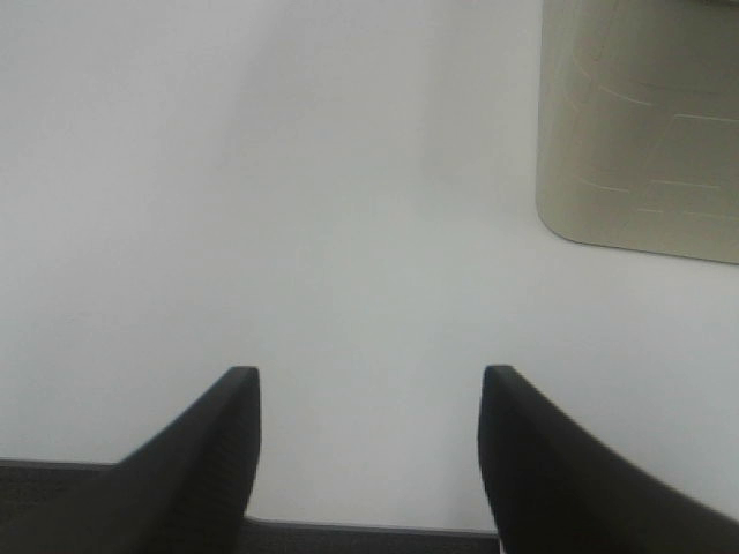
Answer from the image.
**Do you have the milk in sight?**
nope

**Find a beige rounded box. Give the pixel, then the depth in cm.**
(641,128), 27.9 centimeters

